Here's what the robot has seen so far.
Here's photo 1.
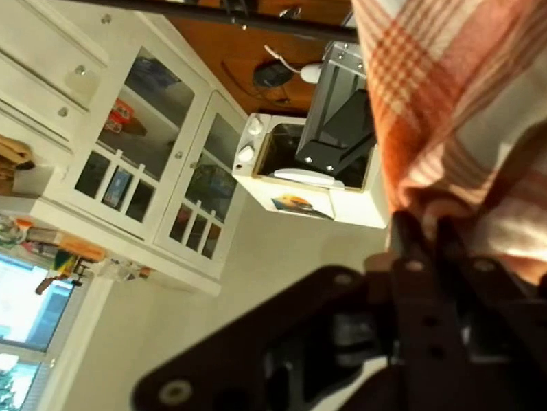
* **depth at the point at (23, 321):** 8.3ft
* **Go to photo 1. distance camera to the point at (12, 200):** 6.8ft
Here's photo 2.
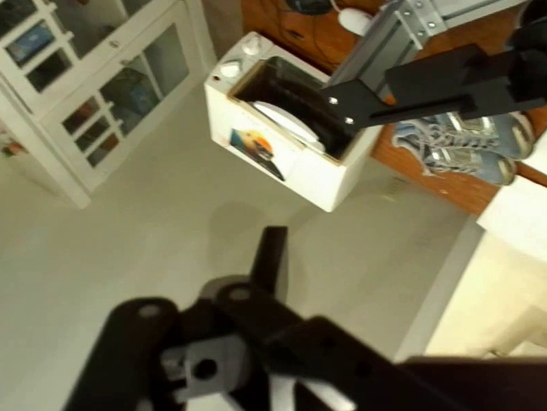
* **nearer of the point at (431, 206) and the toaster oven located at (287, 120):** The toaster oven located at (287, 120)
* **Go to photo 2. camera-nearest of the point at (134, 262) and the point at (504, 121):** The point at (504, 121)
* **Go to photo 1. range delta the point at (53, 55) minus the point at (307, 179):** 2.8ft
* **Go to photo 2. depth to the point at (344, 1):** 3.0ft
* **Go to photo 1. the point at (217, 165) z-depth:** 9.3ft
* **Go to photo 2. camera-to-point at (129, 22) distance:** 7.4ft
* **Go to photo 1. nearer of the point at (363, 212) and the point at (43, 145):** The point at (363, 212)
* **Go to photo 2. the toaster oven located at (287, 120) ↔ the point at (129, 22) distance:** 5.1ft
